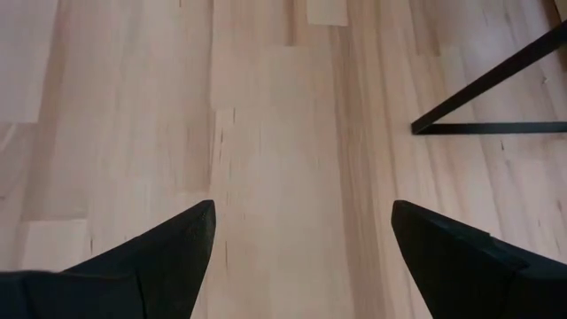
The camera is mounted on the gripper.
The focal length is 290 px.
jaw tips to the black frame rail forward along the tool axis	2.4 inches
sideways move to the black frame rail	4.9 inches right
